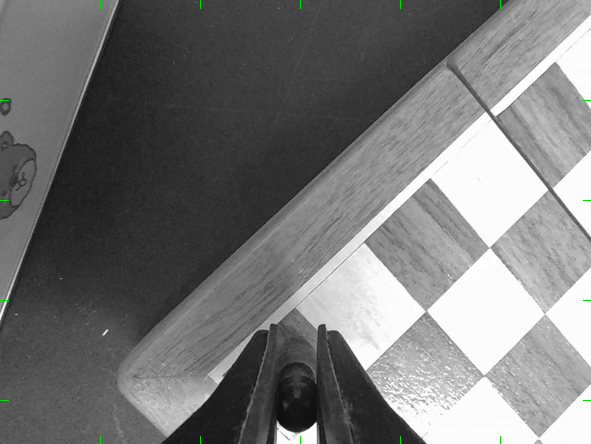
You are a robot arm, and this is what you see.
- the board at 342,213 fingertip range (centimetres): 4.2
